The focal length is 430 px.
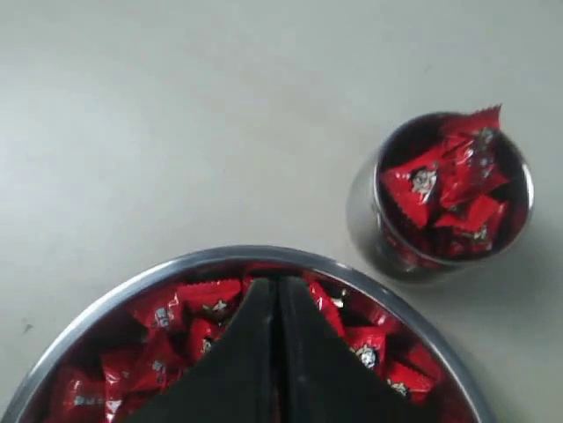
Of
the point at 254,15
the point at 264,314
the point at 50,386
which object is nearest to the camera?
the point at 264,314

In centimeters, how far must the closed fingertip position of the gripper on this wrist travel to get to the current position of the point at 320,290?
10.6

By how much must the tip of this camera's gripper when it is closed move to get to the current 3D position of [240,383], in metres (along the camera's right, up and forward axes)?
(-0.006, 0.002, -0.052)

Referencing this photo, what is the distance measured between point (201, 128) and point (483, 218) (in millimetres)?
171

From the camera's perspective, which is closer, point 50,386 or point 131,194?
point 50,386

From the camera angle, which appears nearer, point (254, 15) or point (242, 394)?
point (242, 394)

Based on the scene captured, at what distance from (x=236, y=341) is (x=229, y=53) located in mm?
239

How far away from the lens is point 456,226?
0.591ft

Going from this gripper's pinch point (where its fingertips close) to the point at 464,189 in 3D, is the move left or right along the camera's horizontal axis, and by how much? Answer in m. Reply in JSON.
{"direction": "right", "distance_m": 0.075}

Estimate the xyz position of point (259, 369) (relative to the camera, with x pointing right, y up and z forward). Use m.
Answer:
(-0.003, -0.030, 0.073)

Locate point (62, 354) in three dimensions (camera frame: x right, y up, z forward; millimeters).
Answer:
(-100, -75, 202)

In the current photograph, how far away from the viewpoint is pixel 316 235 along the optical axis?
254mm

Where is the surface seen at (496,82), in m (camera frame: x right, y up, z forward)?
(0.138, 0.070, 0.280)

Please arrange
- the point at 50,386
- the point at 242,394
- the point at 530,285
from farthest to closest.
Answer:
1. the point at 530,285
2. the point at 50,386
3. the point at 242,394

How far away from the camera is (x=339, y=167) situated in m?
0.265

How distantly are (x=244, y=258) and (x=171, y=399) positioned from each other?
0.150m

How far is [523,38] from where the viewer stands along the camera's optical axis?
0.288m

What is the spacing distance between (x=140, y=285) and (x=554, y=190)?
0.240 meters

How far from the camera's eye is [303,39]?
290 mm

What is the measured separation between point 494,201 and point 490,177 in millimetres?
10

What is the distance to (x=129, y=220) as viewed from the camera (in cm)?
25.7

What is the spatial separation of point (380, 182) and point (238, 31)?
16.4 cm

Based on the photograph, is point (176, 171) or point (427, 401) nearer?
point (427, 401)

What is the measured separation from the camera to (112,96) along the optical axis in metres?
0.281

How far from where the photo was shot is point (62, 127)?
275 mm

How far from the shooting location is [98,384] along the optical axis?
0.213m

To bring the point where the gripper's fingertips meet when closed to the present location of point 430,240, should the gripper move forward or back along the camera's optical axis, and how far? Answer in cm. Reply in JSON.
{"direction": "forward", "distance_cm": 6.6}
